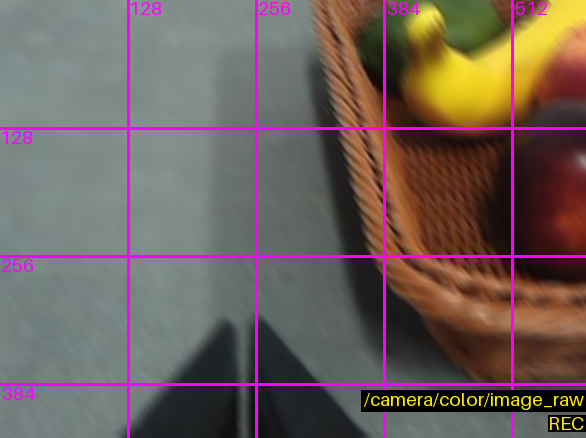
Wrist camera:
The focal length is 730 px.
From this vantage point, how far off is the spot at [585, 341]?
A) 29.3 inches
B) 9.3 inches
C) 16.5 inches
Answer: B
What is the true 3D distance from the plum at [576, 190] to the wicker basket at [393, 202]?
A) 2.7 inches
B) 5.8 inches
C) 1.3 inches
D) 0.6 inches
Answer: A
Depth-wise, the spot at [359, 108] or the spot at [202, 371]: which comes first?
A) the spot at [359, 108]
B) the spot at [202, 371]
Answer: B
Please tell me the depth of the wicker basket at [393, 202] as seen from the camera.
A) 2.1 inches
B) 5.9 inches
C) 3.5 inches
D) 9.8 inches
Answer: D
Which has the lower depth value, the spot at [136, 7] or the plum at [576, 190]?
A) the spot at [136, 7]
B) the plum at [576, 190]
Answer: B
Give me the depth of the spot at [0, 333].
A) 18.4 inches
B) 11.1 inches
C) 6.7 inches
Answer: B
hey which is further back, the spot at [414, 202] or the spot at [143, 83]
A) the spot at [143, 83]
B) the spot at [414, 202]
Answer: A
